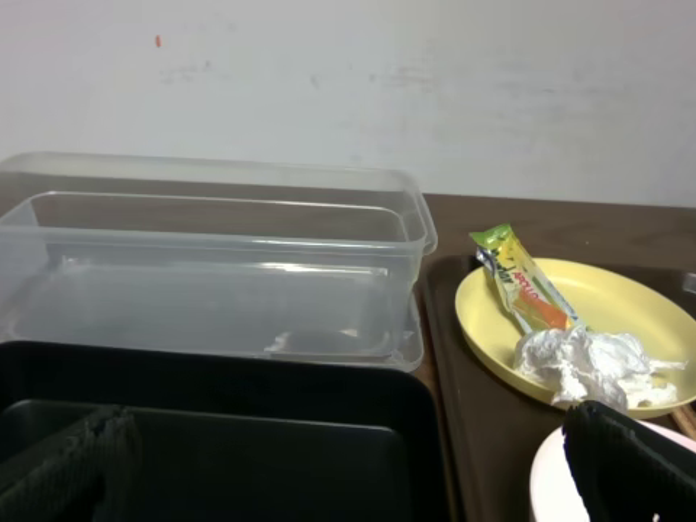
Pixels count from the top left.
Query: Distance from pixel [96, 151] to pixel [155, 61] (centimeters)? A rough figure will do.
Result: Looks like 14 cm.
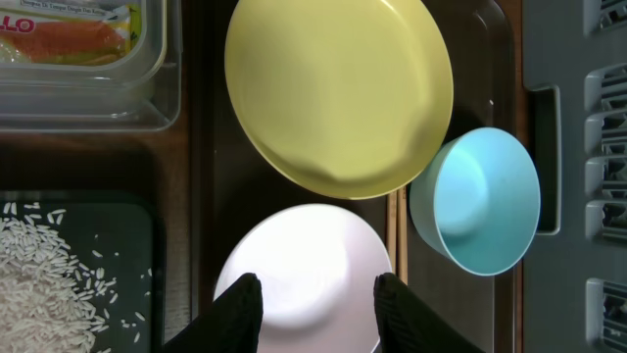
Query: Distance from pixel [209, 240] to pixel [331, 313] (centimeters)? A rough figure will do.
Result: Looks like 11 cm.
